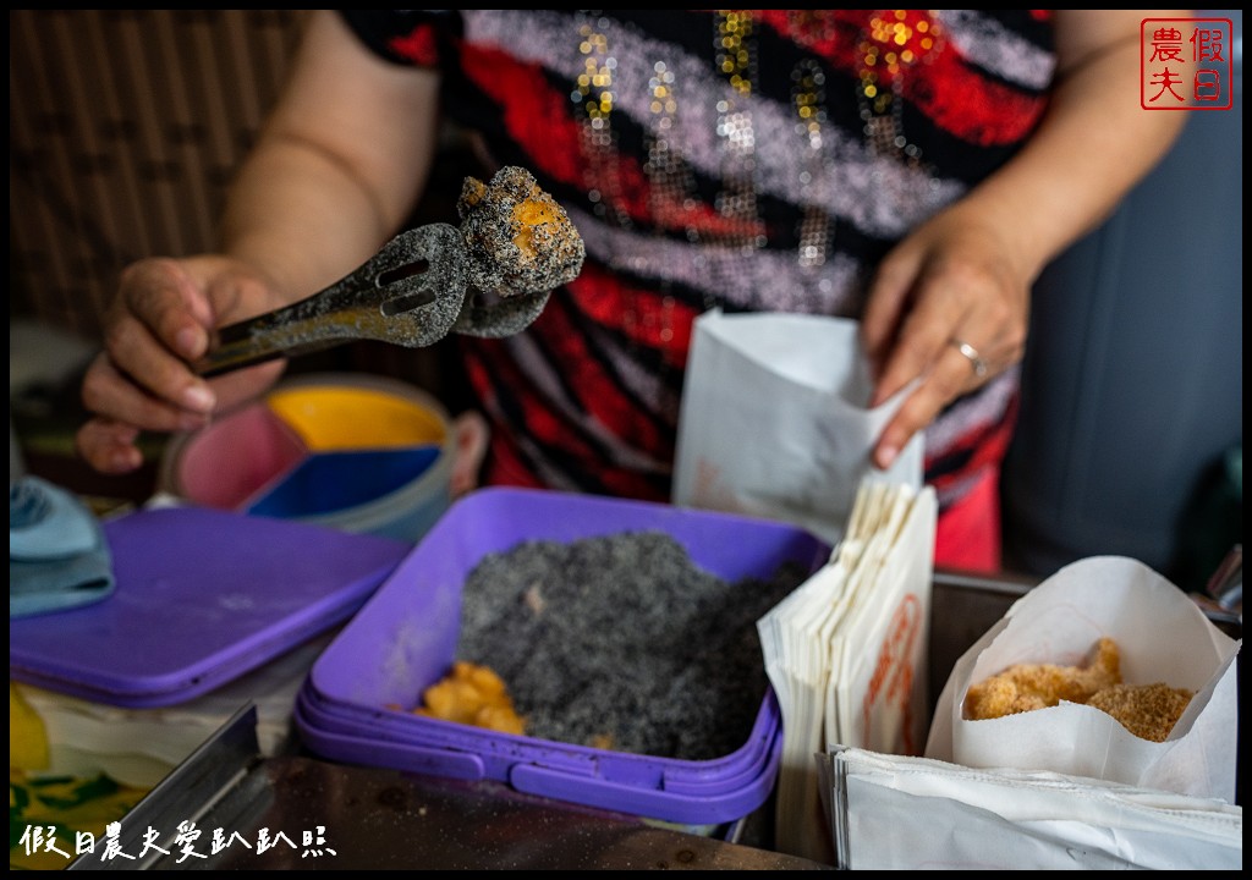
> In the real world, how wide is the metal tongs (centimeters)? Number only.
4
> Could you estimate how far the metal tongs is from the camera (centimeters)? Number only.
71
